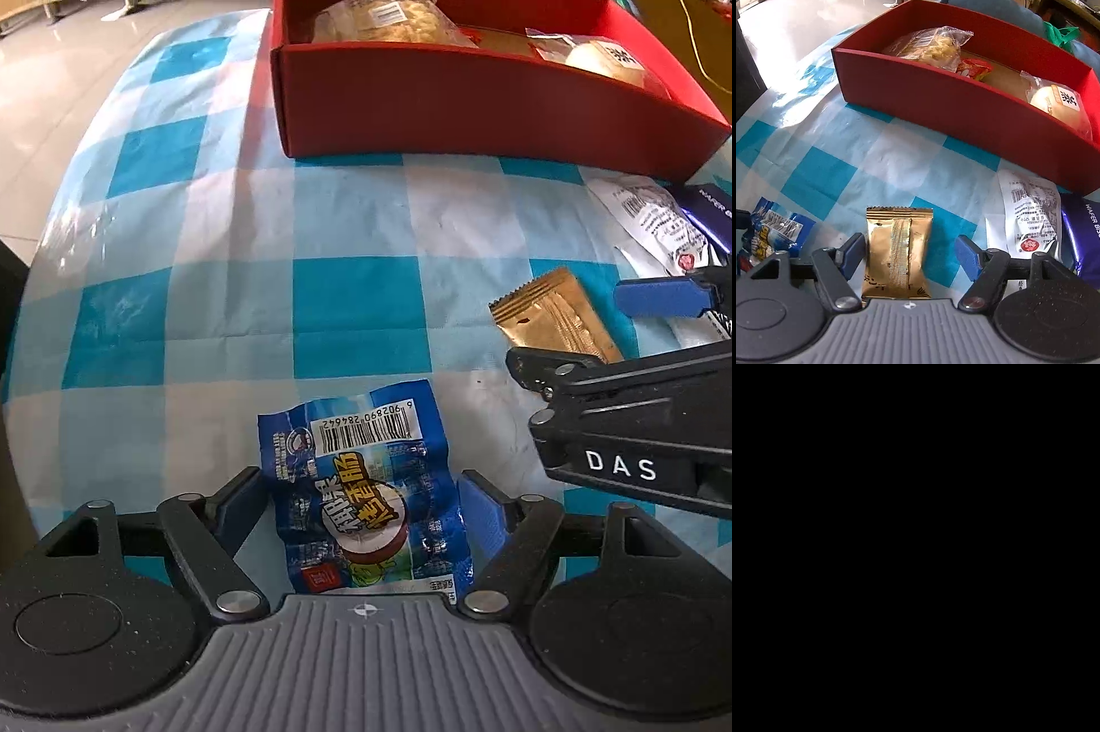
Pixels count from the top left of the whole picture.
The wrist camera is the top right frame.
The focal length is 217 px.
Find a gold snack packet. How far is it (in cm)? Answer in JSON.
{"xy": [897, 251], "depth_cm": 12.7}
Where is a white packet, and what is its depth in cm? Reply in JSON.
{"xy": [1029, 213], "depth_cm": 14.9}
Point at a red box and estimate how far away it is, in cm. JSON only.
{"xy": [965, 115], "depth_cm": 16.5}
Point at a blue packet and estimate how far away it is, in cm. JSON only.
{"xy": [771, 236], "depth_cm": 14.2}
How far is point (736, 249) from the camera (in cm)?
14.8
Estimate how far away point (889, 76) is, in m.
0.158
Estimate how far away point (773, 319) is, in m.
0.042
